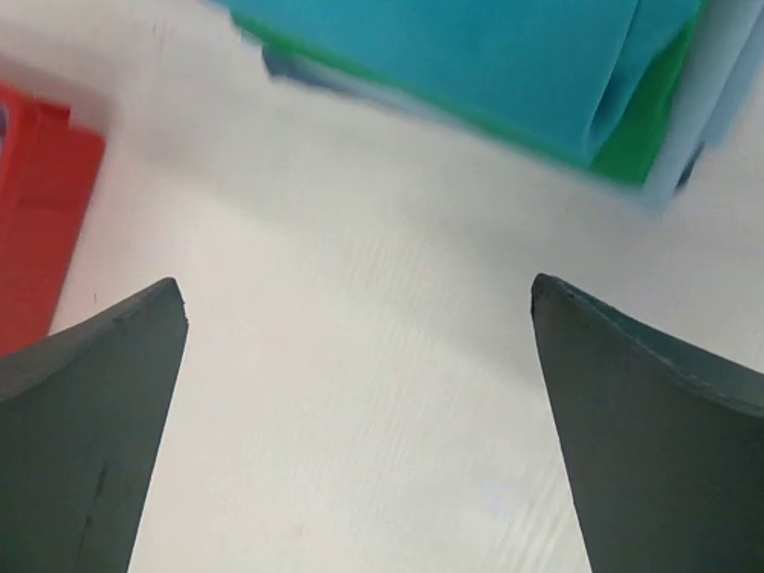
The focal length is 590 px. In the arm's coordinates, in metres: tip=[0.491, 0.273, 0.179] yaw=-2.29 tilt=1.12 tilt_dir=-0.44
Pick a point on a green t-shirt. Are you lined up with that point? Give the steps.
Green t-shirt: pixel (648, 138)
Spot straight below the gripper: (526, 303)
Offset right in the image ≈ 0.063 m
Offset up in the image ≈ 0.060 m
Image right, in the arm's axes = (cos(yaw), sin(yaw)) = (cos(-2.29), sin(-2.29)) = (-0.659, -0.752)
Image up, in the arm's axes = (-sin(yaw), cos(yaw)) = (0.752, -0.659)
Move = offset right · image right + offset up · image up = 0.063 · (-0.659, -0.752) + 0.060 · (0.752, -0.659) = (0.004, -0.087) m
Goal = tip + move = (0.491, 0.273) + (0.004, -0.087) = (0.495, 0.186) m
Distance to move = √(0.004² + (-0.087)²) = 0.087 m
Lined up (within 0.02 m)? 0.087 ≥ 0.02, so no
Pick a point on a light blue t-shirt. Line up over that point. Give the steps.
Light blue t-shirt: pixel (754, 29)
Spot straight below the gripper: (526, 303)
Offset right in the image ≈ 0.103 m
Offset up in the image ≈ 0.109 m
Image right, in the arm's axes = (cos(yaw), sin(yaw)) = (cos(-2.29), sin(-2.29)) = (-0.659, -0.752)
Image up, in the arm's axes = (-sin(yaw), cos(yaw)) = (0.752, -0.659)
Move = offset right · image right + offset up · image up = 0.103 · (-0.659, -0.752) + 0.109 · (0.752, -0.659) = (0.014, -0.149) m
Goal = tip + move = (0.491, 0.273) + (0.014, -0.149) = (0.505, 0.124) m
Distance to move = √(0.014² + (-0.149)²) = 0.150 m
Already lined up (within 0.02 m)? 0.150 ≥ 0.02, so no
